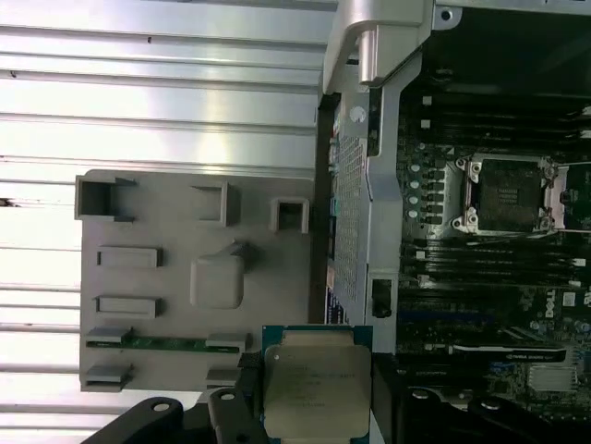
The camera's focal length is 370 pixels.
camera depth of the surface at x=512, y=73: 29 cm
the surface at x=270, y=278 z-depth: 34 cm
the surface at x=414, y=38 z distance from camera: 18 cm
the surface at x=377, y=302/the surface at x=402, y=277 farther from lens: the surface at x=402, y=277
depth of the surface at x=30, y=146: 34 cm
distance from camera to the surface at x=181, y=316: 34 cm
